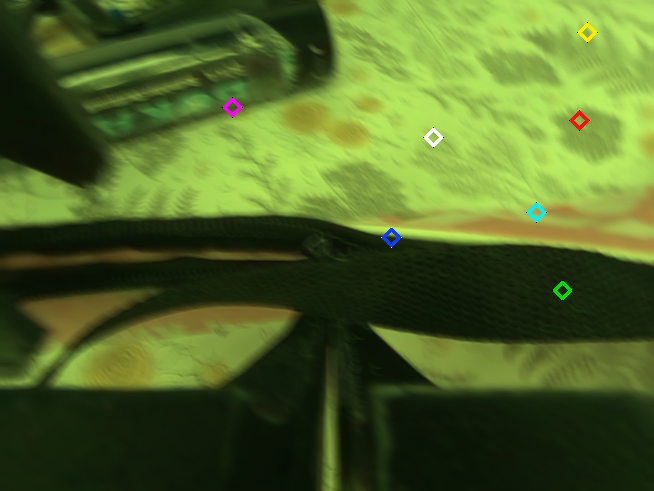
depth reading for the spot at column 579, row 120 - 413 millimeters
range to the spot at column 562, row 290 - 99 millimeters
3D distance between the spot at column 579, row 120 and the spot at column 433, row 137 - 123 millimeters
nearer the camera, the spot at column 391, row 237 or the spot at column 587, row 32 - The spot at column 391, row 237
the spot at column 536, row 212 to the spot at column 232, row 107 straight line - 252 millimeters
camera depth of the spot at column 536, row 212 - 354 millimeters
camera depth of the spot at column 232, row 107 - 426 millimeters
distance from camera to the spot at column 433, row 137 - 405 millimeters
